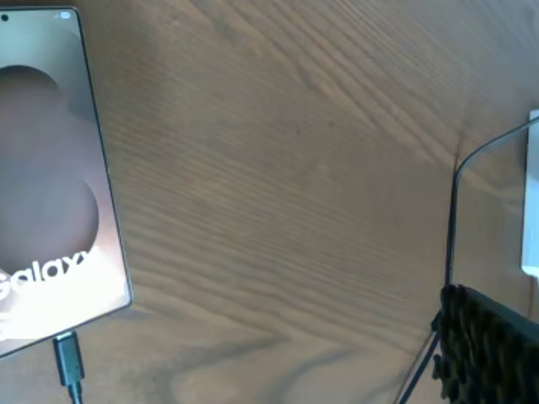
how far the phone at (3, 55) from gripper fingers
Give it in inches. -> 7.2 inches
